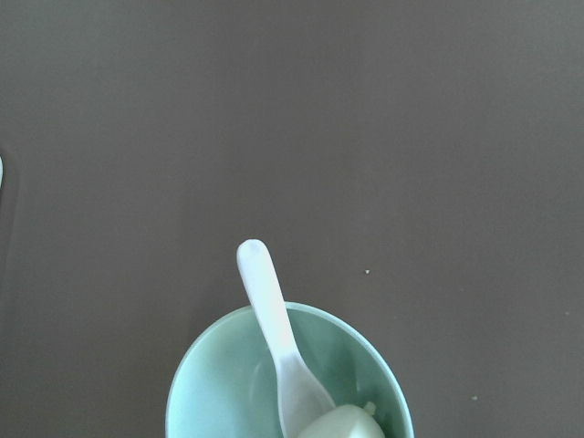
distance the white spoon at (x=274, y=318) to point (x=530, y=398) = 14.7 cm
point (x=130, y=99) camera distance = 33.8 cm
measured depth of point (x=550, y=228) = 23.6 cm
